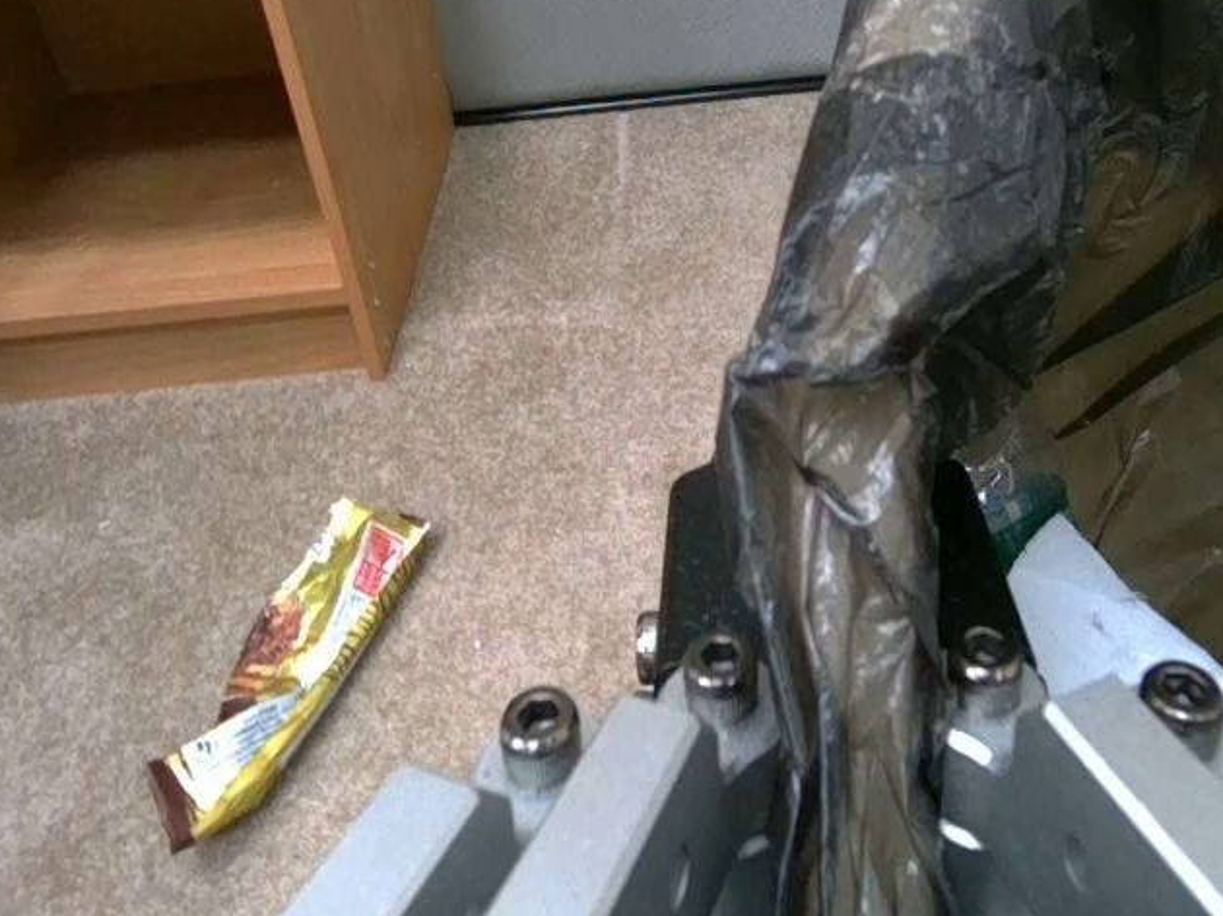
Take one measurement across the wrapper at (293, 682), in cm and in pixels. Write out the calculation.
True span ≈ 5.5 cm
Opposite edges: (243, 646), (325, 705)
Span in pixels = √((325 − 243)² + (705 − 646)²) = 101 px
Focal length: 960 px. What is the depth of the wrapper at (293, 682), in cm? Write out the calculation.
Distance from the camera = focal length × true span / span in pixels = 960 × 5.5 / 101 = 52.3 cm
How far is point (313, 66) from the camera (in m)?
0.569
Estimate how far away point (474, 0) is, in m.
0.795
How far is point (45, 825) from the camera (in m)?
0.481
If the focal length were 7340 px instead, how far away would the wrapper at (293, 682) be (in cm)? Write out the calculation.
Distance from the camera = focal length × true span / span in pixels = 7340 × 5.5 / 101 = 399.7 cm
